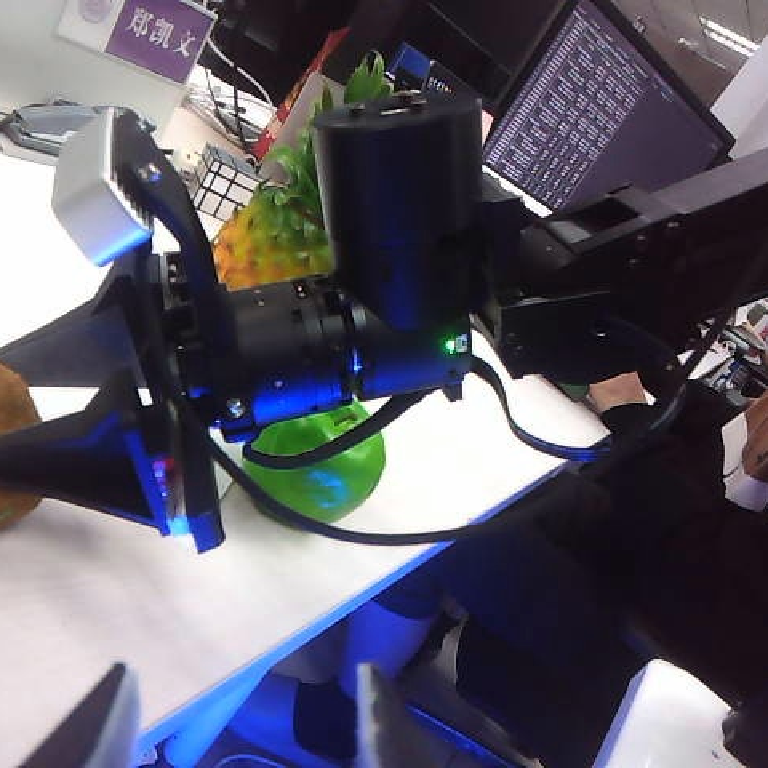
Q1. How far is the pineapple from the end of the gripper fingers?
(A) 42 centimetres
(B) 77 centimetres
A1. A

